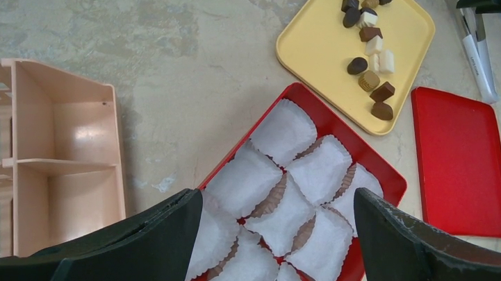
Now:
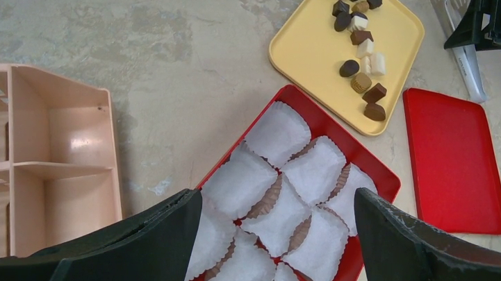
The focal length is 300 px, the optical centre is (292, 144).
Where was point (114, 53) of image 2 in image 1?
[119, 47]
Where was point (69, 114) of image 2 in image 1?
[74, 109]
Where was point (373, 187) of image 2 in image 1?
[378, 188]
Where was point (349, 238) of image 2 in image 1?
[353, 239]
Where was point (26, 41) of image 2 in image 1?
[31, 34]
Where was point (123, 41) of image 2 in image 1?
[128, 35]
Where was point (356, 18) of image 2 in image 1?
[365, 14]
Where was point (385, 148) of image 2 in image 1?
[392, 148]
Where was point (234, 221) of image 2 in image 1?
[238, 220]
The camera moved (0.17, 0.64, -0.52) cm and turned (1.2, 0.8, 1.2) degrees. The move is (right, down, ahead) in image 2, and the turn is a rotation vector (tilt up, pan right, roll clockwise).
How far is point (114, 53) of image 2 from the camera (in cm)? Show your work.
In image 1: (119, 47)
Lens distortion: small
With the camera's turn undone = (119, 47) rotated by (-1.2, -0.8, -1.2) degrees = (113, 57)
Parallax in y = 57 - 53 = 4 px, too small to triangulate
Estimated depth ≈ 35.3 cm
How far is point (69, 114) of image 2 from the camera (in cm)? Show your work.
In image 1: (74, 109)
Lens distortion: small
With the camera's turn undone = (74, 109) rotated by (-1.2, -0.8, -1.2) degrees = (67, 120)
Parallax in y = 120 - 114 = 6 px, too small to triangulate
Estimated depth ≈ 31.5 cm
